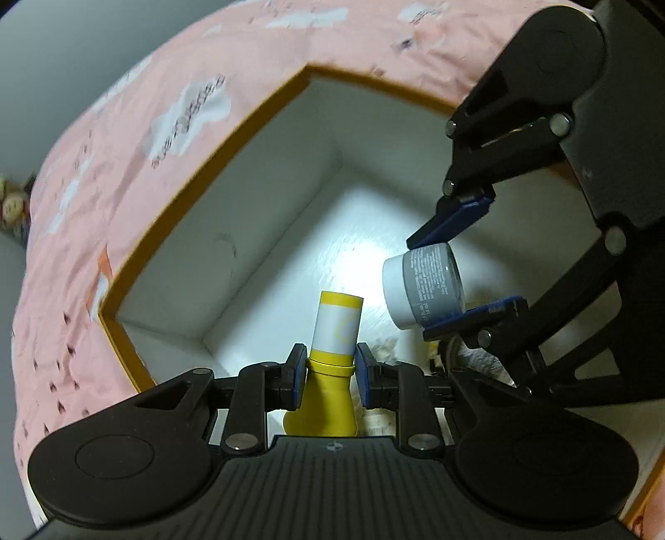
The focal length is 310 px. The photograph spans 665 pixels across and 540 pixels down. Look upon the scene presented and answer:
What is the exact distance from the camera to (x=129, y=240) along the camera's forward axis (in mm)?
309

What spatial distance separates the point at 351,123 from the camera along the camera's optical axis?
201mm

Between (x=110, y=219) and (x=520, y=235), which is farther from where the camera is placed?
(x=110, y=219)

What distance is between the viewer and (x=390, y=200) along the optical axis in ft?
0.808

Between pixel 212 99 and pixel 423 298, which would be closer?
pixel 423 298

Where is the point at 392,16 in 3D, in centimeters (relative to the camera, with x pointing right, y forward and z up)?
(11.8, 44.8, 51.9)

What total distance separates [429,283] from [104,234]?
417 millimetres

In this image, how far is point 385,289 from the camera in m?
0.142

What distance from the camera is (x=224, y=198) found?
185 mm

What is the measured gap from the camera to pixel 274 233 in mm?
244

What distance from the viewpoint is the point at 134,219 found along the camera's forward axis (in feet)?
1.087

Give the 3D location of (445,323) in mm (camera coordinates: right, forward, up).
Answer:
(48, 126, -20)

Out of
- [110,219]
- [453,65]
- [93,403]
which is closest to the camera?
[93,403]

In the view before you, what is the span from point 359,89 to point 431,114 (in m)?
0.048

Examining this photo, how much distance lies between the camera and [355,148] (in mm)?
229

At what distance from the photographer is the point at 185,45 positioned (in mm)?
409

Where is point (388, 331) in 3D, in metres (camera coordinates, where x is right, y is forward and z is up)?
(0.039, 0.211, -0.038)

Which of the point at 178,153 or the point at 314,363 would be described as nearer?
the point at 314,363

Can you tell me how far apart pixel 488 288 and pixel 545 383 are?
0.140 meters

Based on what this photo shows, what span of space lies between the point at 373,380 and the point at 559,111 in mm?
115

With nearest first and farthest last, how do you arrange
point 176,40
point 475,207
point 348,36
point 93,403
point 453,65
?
point 475,207, point 93,403, point 453,65, point 348,36, point 176,40

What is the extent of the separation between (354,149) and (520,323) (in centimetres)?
19.2

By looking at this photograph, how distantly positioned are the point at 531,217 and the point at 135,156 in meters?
0.491
